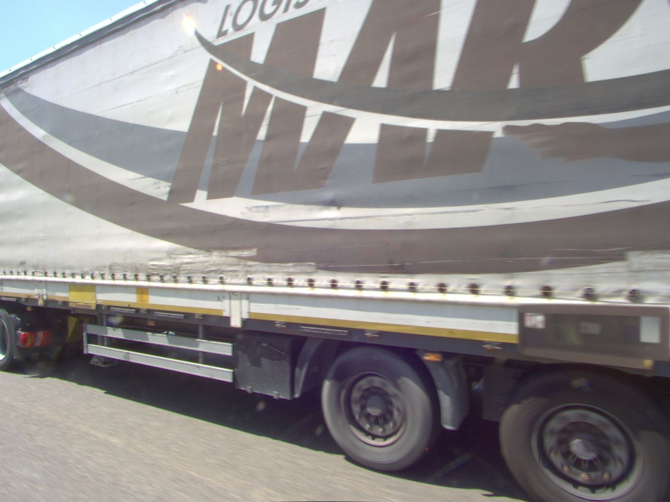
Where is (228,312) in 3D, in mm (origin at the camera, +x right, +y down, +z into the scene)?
(-929, 517, 3541)

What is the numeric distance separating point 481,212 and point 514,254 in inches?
12.2

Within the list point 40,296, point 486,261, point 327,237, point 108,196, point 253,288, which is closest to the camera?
point 486,261

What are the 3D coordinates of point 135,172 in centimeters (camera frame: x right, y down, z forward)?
(-206, -77, 419)

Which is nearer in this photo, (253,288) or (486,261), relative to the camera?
(486,261)

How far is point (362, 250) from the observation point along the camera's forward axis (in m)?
2.90

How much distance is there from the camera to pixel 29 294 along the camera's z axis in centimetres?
538

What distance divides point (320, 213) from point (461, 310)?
1211 millimetres

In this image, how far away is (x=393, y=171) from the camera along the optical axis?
2.81m

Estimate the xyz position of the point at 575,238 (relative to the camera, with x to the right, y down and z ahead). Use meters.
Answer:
(1.32, -0.07, 2.31)

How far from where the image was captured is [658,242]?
2.13 meters

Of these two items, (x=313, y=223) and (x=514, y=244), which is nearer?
(x=514, y=244)

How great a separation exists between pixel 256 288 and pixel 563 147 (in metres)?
2.35

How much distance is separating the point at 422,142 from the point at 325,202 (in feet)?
2.65

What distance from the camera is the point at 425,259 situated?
2.69m

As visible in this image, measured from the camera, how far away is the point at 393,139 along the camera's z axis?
2803mm

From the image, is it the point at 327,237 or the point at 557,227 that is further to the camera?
the point at 327,237

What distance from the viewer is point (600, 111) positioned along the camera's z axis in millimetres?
2211

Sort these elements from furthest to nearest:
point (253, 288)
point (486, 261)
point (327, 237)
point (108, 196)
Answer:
1. point (108, 196)
2. point (253, 288)
3. point (327, 237)
4. point (486, 261)

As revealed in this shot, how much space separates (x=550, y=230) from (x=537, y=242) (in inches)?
3.6

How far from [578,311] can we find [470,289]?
0.58m

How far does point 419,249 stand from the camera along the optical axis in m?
2.71

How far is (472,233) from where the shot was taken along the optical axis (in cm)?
256
